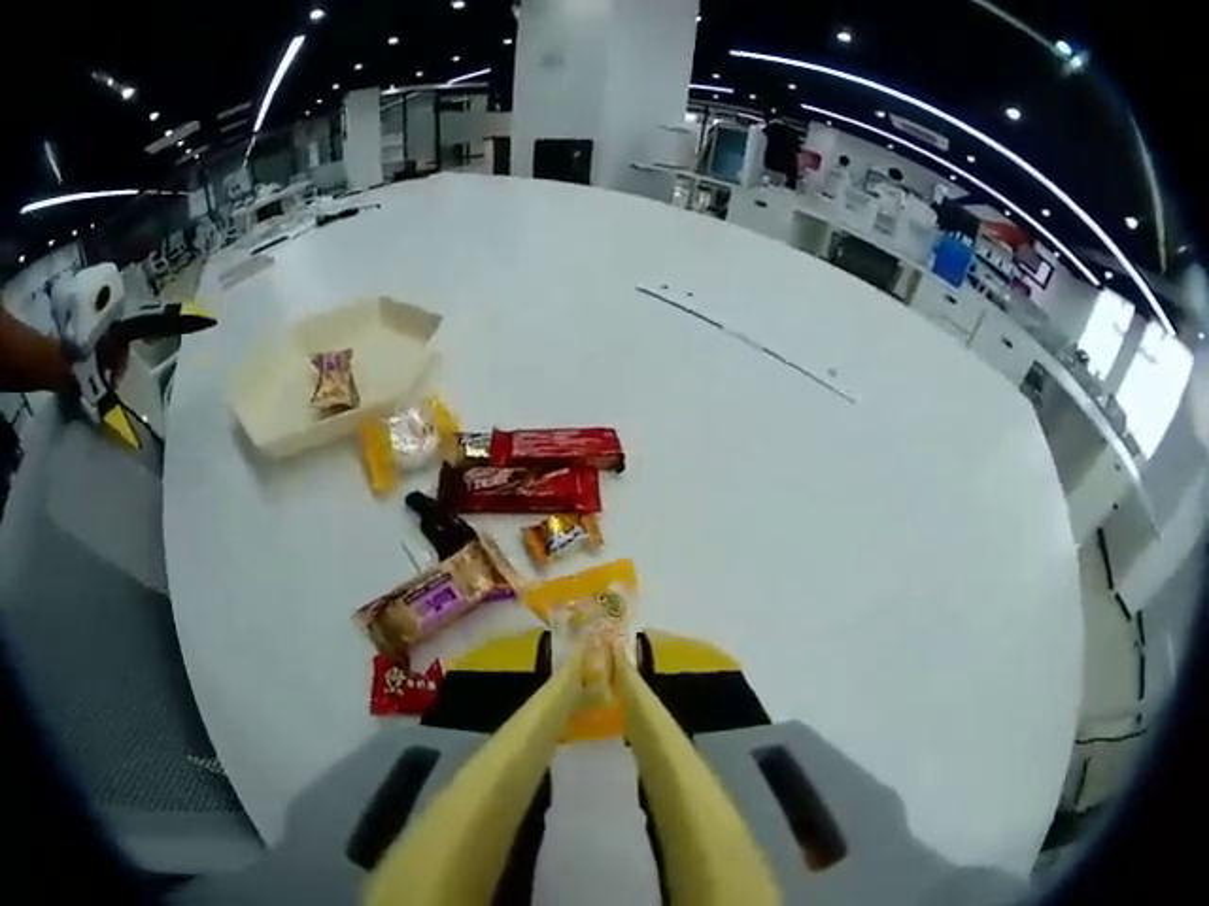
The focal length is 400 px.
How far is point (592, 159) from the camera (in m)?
2.259
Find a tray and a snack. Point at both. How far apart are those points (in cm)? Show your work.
Tray: pixel (388, 331), depth ≈ 35.4 cm
Snack: pixel (556, 536), depth ≈ 21.4 cm
Offset across the image ≈ 25.9 cm
Depth offset = 35.4 - 21.4 = 14.0 cm
Distance = sqrt(offset across the image^2 + depth offset^2) = sqrt(25.9^2 + 14.0^2) = 29.4 cm
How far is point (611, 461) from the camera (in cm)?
25.2
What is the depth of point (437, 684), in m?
0.151
